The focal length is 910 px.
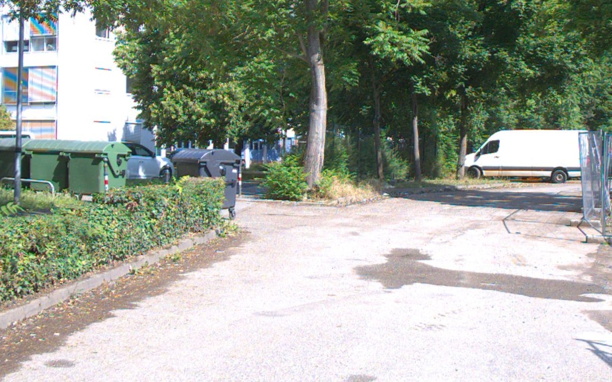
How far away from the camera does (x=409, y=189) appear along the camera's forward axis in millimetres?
33479

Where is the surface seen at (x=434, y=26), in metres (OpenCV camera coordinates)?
(4.09, -4.99, 28.70)

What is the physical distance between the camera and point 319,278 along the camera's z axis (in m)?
11.9

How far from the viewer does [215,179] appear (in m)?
19.4

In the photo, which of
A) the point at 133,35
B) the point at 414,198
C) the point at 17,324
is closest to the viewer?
the point at 17,324

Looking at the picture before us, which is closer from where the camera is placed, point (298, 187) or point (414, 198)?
point (298, 187)

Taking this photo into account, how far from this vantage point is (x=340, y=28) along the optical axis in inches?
1058

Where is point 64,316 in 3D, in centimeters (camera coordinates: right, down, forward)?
(-221, 109, 842)

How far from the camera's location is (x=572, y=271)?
1358 centimetres

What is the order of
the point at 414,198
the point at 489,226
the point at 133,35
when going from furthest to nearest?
the point at 414,198 > the point at 489,226 > the point at 133,35

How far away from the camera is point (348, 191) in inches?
1051

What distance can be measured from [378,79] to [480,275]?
77.3 ft

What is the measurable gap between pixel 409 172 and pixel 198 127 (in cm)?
934

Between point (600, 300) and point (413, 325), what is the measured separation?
316 centimetres

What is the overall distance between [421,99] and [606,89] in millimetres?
30924

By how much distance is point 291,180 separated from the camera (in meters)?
25.4

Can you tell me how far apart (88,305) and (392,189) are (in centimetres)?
2430

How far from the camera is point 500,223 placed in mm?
22012

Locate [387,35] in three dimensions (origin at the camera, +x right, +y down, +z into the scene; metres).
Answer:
(2.65, -4.81, 29.37)

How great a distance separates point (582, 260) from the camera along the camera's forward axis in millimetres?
14875

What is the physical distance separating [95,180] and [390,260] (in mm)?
9893

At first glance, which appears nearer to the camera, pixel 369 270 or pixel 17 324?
pixel 17 324

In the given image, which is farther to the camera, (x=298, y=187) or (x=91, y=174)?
(x=298, y=187)
